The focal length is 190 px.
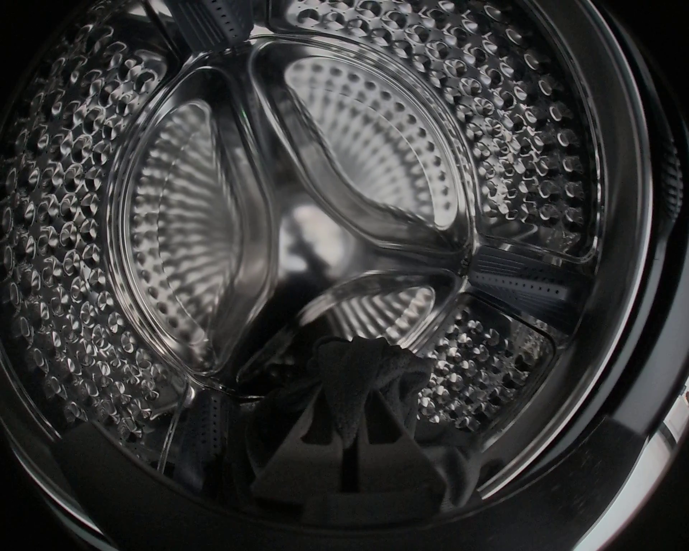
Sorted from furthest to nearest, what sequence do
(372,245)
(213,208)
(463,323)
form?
(463,323), (372,245), (213,208)

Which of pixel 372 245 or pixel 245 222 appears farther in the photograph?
pixel 372 245

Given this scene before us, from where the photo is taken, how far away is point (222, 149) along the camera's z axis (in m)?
0.141

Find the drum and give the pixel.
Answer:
(178, 216)

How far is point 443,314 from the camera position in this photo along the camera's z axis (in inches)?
11.81

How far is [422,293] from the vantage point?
27.5 cm

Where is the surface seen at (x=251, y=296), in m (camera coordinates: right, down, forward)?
(-0.096, 0.023, 0.180)

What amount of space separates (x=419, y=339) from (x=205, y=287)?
32.5 centimetres

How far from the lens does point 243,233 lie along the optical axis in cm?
16.5

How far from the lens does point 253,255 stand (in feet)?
0.561

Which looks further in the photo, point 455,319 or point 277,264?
point 455,319

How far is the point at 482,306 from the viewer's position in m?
0.253

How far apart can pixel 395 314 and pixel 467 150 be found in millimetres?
258

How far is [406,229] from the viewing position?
0.225m

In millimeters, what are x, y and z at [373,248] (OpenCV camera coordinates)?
(34, -30, 210)

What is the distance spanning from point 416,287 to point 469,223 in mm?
139

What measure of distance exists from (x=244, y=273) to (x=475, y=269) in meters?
0.306

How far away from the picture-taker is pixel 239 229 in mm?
164
